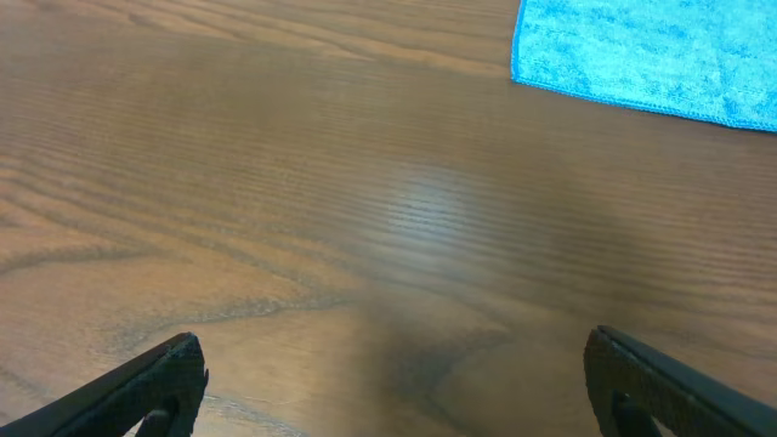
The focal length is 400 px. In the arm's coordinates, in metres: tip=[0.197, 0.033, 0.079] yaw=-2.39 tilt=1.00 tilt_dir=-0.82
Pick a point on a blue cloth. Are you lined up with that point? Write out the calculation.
Blue cloth: pixel (670, 56)
Spot straight below the gripper: (382, 408)
Error right in the picture ≈ 0.213 m
Error up in the picture ≈ 0.241 m
Picture right, in the arm's axes = (cos(yaw), sin(yaw)) = (cos(-2.39), sin(-2.39)) = (-0.731, -0.683)
Picture up, in the arm's axes = (-sin(yaw), cos(yaw)) = (0.683, -0.731)
Move = error right × picture right + error up × picture up = 0.213 × (-0.731, -0.683) + 0.241 × (0.683, -0.731) = (0.009, -0.322) m
Target = tip + move = (0.197, 0.033) + (0.009, -0.322) = (0.206, -0.289) m
Length of the move = √(0.009² + (-0.322)²) = 0.322 m
Lined up (within 0.02 m)? 0.322 ≥ 0.02, so no
